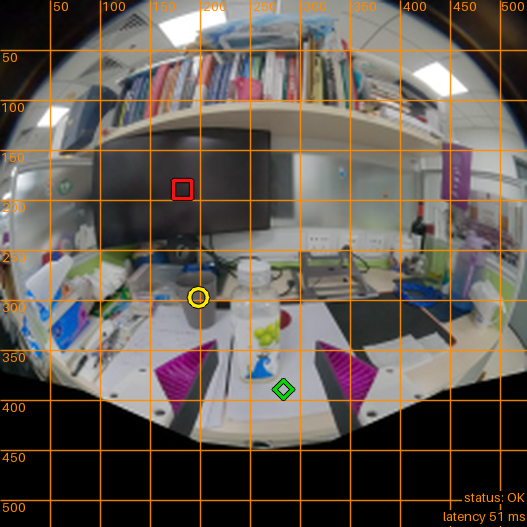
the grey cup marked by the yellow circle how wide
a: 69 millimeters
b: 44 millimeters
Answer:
a: 69 millimeters
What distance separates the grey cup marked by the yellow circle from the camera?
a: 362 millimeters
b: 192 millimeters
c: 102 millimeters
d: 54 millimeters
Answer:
a: 362 millimeters
